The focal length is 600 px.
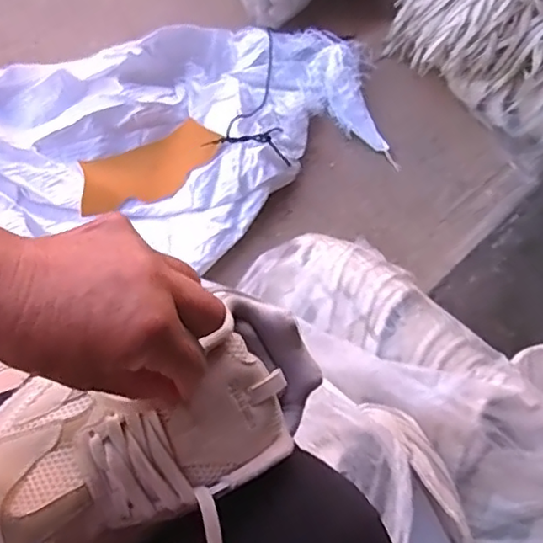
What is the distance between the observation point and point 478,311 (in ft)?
3.115

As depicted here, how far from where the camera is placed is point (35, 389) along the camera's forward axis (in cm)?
35.9

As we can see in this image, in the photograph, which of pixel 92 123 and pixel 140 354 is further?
pixel 92 123

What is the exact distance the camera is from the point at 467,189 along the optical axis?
1076mm

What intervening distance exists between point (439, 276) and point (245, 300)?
636 mm

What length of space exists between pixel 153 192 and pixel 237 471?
70.3cm

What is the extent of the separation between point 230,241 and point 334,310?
0.640 feet

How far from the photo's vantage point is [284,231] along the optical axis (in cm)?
93.8

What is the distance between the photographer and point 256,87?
1037mm

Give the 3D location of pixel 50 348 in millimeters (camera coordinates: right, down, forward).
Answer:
(-98, 34, 253)

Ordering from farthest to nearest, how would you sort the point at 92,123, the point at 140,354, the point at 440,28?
the point at 440,28
the point at 92,123
the point at 140,354

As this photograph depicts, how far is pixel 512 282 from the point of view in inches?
39.20

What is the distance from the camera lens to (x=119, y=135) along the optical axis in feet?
3.065

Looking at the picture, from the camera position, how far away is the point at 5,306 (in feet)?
0.785

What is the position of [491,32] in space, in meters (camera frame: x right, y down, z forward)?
(0.338, -0.387, 1.023)

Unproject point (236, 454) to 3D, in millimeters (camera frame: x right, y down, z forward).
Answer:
(-24, 102, 348)

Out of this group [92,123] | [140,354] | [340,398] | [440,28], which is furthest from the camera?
[440,28]

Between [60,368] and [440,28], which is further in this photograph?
[440,28]

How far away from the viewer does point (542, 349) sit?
2.872 ft

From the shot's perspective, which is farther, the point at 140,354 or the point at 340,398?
the point at 340,398

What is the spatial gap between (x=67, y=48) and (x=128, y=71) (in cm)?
24.1

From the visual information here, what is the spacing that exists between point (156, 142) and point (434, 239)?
0.469 meters

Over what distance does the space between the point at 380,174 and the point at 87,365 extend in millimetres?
838
